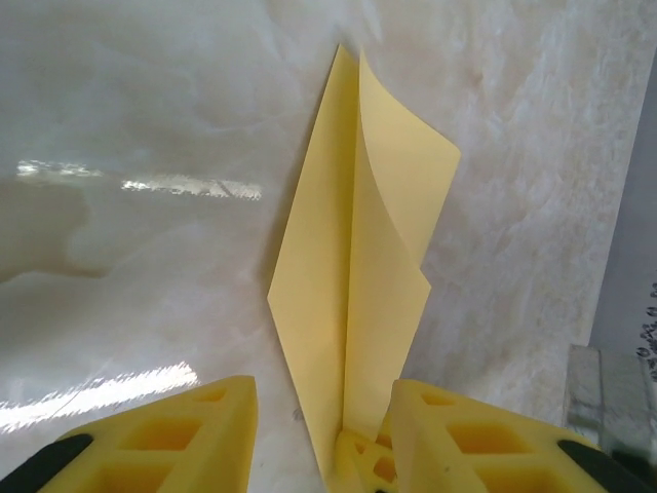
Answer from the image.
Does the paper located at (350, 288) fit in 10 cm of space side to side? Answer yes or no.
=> Yes.
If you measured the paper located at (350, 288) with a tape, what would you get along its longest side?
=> 15.1 cm.
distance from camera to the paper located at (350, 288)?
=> 17.3 cm.
